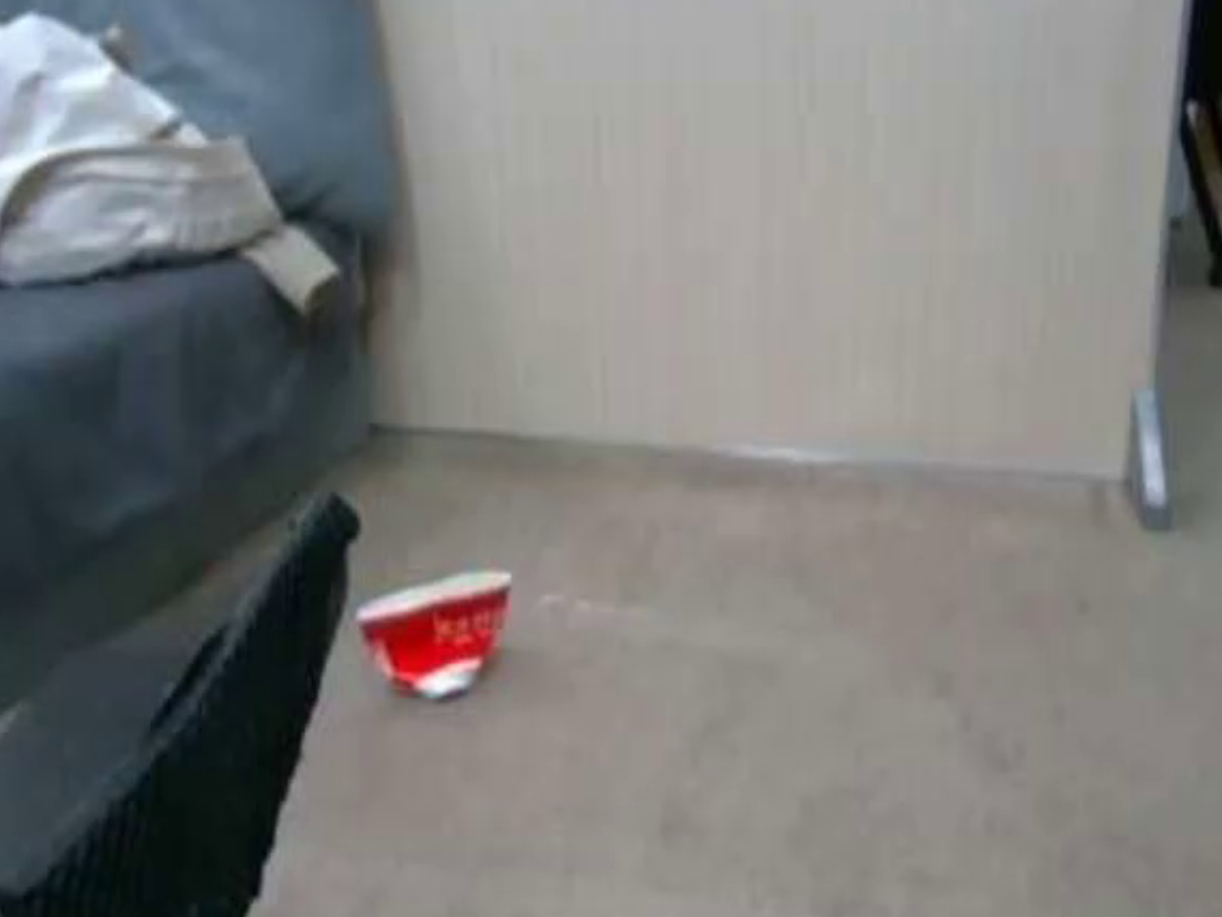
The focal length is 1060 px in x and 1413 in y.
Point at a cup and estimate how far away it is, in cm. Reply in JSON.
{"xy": [434, 630], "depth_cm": 107.6}
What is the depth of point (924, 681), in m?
1.083
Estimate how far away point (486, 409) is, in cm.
166.4
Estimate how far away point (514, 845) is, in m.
0.899
